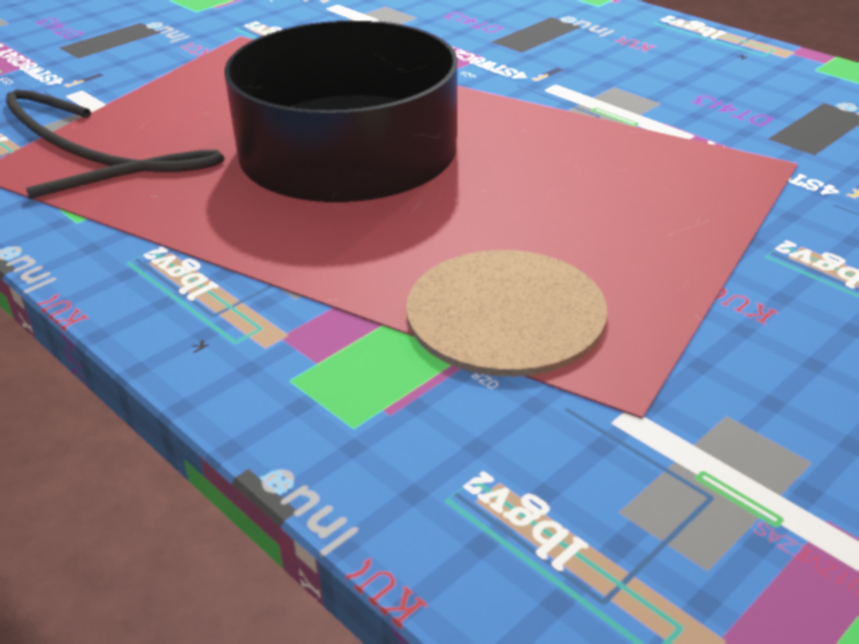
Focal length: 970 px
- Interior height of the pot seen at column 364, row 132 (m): 0.046
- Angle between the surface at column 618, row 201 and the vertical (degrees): 90
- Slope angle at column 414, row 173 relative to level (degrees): 89
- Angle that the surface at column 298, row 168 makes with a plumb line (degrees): 1
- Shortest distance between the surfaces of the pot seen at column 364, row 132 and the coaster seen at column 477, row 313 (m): 0.071
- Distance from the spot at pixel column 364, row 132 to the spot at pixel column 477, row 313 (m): 0.120
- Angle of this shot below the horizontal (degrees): 37
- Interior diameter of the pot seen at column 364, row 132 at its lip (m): 0.119
